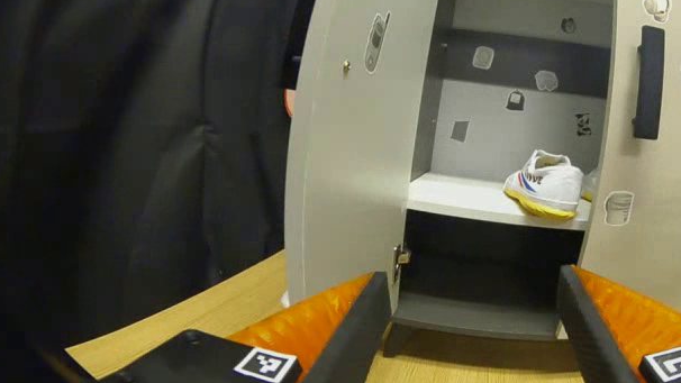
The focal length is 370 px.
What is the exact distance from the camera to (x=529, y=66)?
563 millimetres

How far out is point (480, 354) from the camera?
536mm

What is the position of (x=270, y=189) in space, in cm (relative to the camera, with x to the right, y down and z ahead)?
(-21.2, 0.0, 107.3)

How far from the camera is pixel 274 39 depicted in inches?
36.15

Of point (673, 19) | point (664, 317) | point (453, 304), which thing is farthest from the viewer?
point (453, 304)

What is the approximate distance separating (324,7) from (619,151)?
1.172 feet

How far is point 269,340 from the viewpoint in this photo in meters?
0.110

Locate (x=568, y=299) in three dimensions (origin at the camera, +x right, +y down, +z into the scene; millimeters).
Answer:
(85, 56, 120)

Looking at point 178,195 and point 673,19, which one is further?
point 178,195

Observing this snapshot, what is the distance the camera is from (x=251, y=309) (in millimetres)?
778

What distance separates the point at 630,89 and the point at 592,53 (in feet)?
1.019

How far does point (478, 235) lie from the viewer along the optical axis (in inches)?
26.75

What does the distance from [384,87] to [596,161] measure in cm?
52.5

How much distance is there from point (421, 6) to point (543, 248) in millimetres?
575

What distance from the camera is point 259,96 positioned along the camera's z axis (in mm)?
976

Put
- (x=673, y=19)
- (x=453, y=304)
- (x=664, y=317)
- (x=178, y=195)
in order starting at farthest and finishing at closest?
1. (x=178, y=195)
2. (x=453, y=304)
3. (x=673, y=19)
4. (x=664, y=317)

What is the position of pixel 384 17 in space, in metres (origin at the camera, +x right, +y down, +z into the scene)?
(0.028, -0.156, 0.256)

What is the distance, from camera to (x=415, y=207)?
45.2cm

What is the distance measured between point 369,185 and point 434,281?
363 mm

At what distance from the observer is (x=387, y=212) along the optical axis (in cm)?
38.2

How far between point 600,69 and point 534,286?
0.489 m

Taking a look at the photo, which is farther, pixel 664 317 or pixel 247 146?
pixel 247 146
